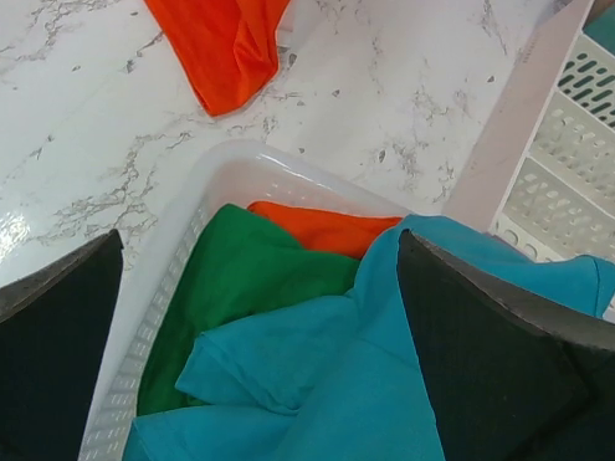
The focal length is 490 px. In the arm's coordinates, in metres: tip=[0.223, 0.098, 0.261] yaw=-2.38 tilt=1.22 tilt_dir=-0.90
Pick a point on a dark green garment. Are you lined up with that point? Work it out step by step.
Dark green garment: pixel (242, 288)
Going straight down, the gripper lands at: (196, 304)
Gap right in the picture ≈ 0.027 m
Gap up in the picture ≈ 0.008 m
Picture right, in the arm's axes = (cos(yaw), sin(yaw)) = (cos(-2.38), sin(-2.38)) = (-0.724, -0.690)
Picture up, in the arm's axes = (-sin(yaw), cos(yaw)) = (0.690, -0.724)
Move = gap right × picture right + gap up × picture up = 0.027 × (-0.724, -0.690) + 0.008 × (0.690, -0.724) = (-0.014, -0.024) m
New position = tip + move = (0.223, 0.098) + (-0.014, -0.024) = (0.209, 0.074) m
Distance to move = √((-0.014)² + (-0.024)²) = 0.028 m
Lined up (within 0.02 m)? 0.028 ≥ 0.02, so no
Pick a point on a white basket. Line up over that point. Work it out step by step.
White basket: pixel (168, 251)
Going straight down, the gripper lands at: (196, 304)
Gap right in the picture ≈ -0.022 m
Gap up in the picture ≈ 0.026 m
Picture right, in the arm's axes = (cos(yaw), sin(yaw)) = (cos(-2.38), sin(-2.38)) = (-0.724, -0.690)
Picture up, in the arm's axes = (-sin(yaw), cos(yaw)) = (0.690, -0.724)
Move = gap right × picture right + gap up × picture up = -0.022 × (-0.724, -0.690) + 0.026 × (0.690, -0.724) = (0.034, -0.004) m
New position = tip + move = (0.223, 0.098) + (0.034, -0.004) = (0.257, 0.094) m
Distance to move = √(0.034² + (-0.004)²) = 0.034 m
Lined up before the move (within 0.02 m)? 0.034 ≥ 0.02, so no
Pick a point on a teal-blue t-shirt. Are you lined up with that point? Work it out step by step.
Teal-blue t-shirt: pixel (329, 388)
Going straight down, the gripper lands at: (196, 304)
Gap right in the picture ≈ 0.062 m
Gap up in the picture ≈ -0.048 m
Picture right, in the arm's axes = (cos(yaw), sin(yaw)) = (cos(-2.38), sin(-2.38)) = (-0.724, -0.690)
Picture up, in the arm's axes = (-sin(yaw), cos(yaw)) = (0.690, -0.724)
Move = gap right × picture right + gap up × picture up = 0.062 × (-0.724, -0.690) + (-0.048) × (0.690, -0.724) = (-0.078, -0.008) m
New position = tip + move = (0.223, 0.098) + (-0.078, -0.008) = (0.145, 0.090) m
Distance to move = √((-0.078)² + (-0.008)²) = 0.078 m
Lined up (within 0.02 m)? 0.078 ≥ 0.02, so no
